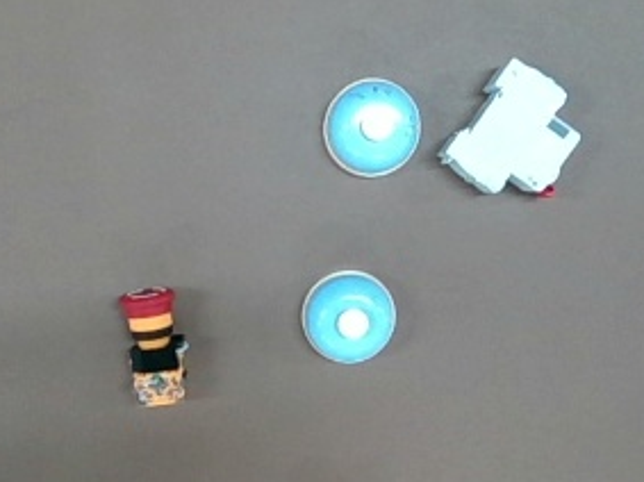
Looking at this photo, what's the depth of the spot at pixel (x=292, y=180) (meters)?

0.609 m

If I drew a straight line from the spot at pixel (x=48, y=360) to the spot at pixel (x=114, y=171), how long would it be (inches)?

5.5 in

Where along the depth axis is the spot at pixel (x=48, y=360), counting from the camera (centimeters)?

60.7 cm

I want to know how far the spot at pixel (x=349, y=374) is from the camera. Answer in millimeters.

617 mm

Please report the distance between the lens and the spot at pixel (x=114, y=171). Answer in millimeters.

602 mm

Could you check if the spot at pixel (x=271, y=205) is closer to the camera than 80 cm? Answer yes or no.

Yes

